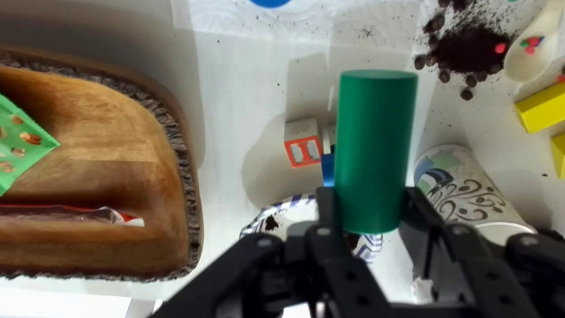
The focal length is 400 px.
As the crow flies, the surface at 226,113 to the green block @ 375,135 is 9 inches.
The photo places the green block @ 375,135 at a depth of 6 inches.
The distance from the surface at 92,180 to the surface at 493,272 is 15 inches.
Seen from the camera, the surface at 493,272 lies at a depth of 4 inches.
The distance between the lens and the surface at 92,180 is 16 inches.
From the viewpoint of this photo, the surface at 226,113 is 14 inches away.
